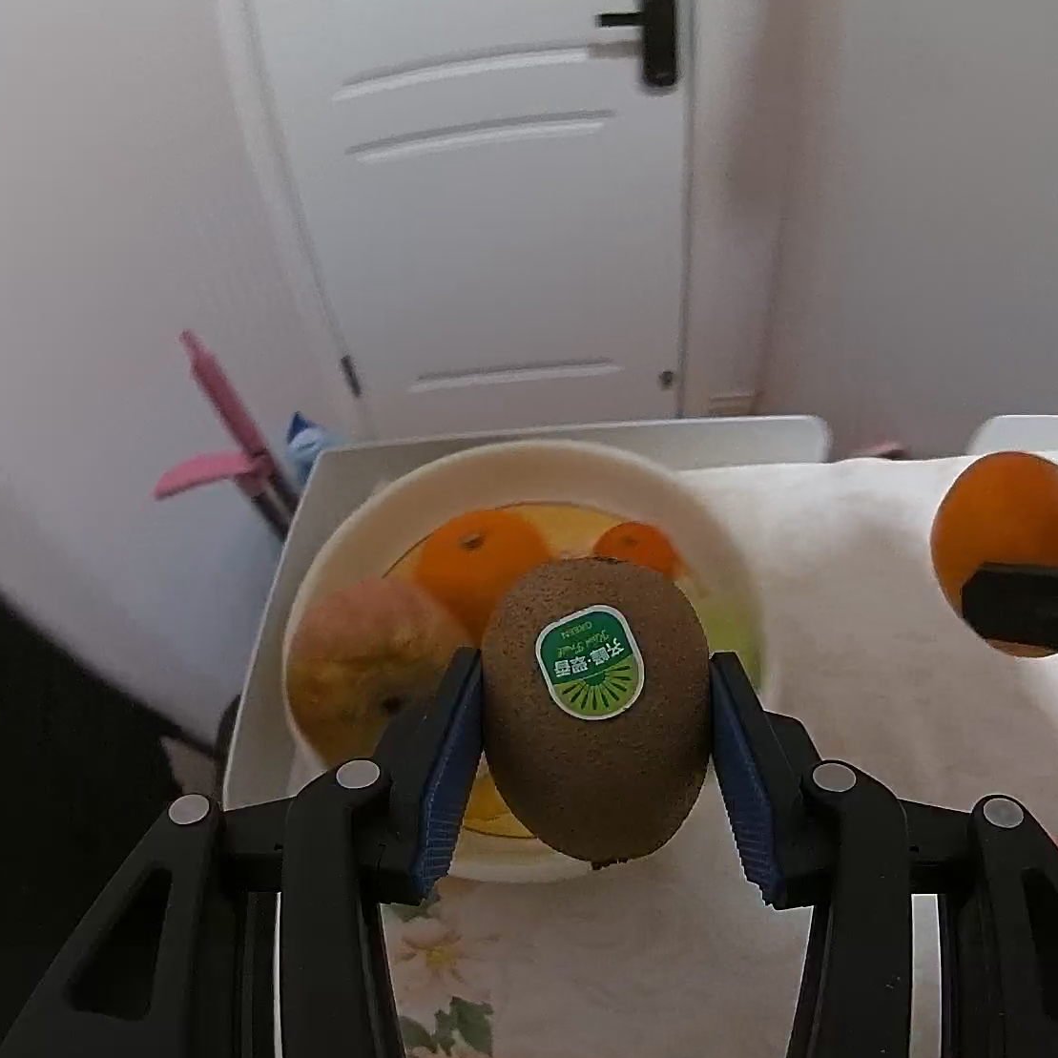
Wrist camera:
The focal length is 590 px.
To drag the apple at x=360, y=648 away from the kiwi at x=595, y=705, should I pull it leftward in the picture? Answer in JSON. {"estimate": "yes"}
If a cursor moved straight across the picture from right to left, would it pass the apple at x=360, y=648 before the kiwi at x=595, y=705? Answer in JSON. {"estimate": "no"}
